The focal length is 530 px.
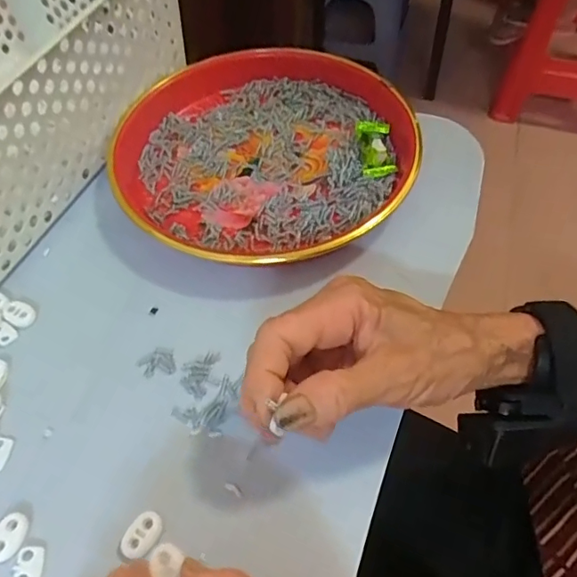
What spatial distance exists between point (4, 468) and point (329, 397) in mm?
183

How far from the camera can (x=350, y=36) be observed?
5.780ft

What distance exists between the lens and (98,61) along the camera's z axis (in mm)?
364

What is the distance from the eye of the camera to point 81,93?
1.168 feet

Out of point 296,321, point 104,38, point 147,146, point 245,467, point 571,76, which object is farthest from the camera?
point 571,76

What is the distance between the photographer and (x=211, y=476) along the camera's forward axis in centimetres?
27.3

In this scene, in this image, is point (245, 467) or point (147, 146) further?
point (147, 146)

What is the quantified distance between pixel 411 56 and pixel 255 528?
1.88 metres

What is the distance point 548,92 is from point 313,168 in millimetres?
1453

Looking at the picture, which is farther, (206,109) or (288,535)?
(206,109)

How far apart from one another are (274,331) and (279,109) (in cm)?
25.1

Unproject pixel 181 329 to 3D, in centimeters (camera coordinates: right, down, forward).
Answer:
(-6.6, 2.5, 32.9)

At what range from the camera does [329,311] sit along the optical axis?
25.0cm

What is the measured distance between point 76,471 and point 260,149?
25.8 cm

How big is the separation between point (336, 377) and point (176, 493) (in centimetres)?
10.6

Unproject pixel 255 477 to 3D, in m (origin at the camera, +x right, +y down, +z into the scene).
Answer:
(-0.017, 0.097, 0.274)

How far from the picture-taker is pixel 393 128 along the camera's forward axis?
40.3 centimetres

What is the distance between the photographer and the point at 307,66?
1.447 ft

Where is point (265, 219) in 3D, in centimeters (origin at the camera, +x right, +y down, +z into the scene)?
(-1.6, -4.8, 37.1)

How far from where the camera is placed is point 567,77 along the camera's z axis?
1.44 metres

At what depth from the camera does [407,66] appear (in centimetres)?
183.3

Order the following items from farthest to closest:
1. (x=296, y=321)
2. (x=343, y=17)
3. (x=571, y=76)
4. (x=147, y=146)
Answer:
(x=343, y=17) → (x=571, y=76) → (x=147, y=146) → (x=296, y=321)

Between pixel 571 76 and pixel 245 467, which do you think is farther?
pixel 571 76
